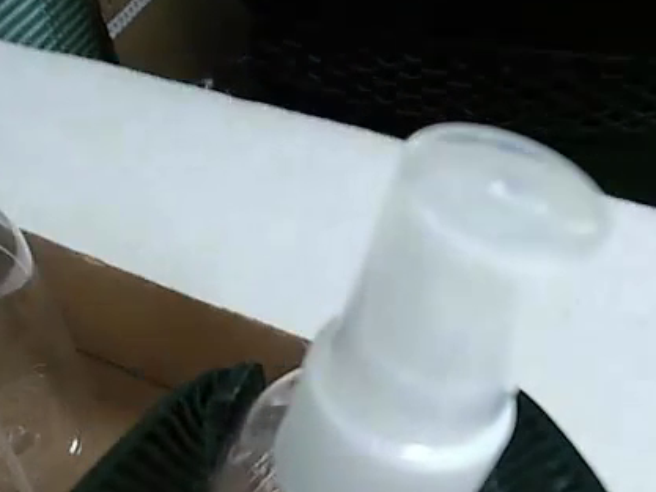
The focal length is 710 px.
**Question:** I need to know which of the point at (63, 88) and the point at (164, 425) is farther from the camera.
**Answer:** The point at (63, 88).

**Question:** Can you tell how far the point at (159, 268) is from the camera?
**Answer:** Approximately 0.242 m.

**Question:** How far is the point at (134, 352) from me, looking through this camera?
**Answer:** Approximately 0.207 m.

**Question:** is the point at (609, 403) nearer to camera compared to the point at (244, 102)
Return a boolean.
**Answer:** True

**Question:** What is the depth value of the point at (150, 134)?
**Answer:** Approximately 0.279 m.

